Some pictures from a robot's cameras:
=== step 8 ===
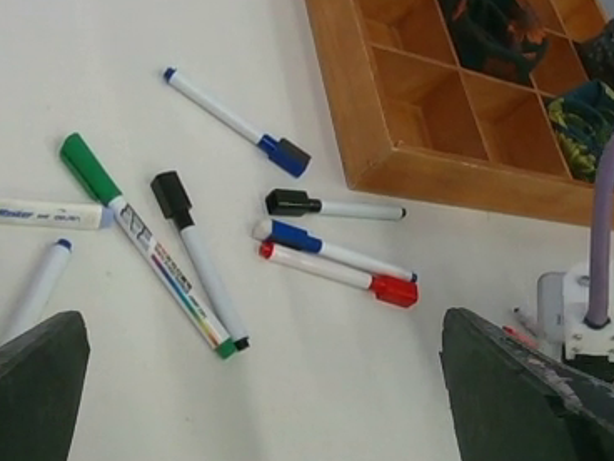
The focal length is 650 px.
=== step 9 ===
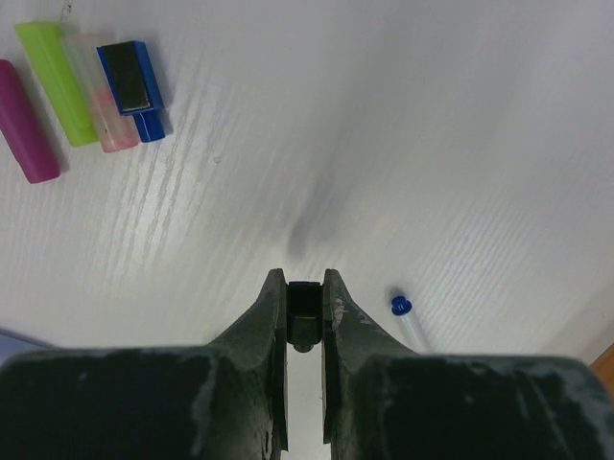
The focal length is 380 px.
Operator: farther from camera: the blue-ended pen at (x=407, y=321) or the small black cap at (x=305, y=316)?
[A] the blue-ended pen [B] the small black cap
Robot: A
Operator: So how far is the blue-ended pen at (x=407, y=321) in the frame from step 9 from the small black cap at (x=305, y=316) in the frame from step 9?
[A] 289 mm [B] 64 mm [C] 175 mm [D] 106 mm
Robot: B
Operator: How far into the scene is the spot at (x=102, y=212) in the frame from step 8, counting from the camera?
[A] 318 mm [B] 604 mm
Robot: A
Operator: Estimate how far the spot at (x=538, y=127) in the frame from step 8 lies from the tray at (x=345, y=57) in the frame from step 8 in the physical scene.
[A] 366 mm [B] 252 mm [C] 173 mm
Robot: C
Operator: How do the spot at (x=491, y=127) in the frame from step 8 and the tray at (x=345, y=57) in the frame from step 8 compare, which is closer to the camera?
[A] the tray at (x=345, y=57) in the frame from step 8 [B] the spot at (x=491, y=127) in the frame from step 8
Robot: A
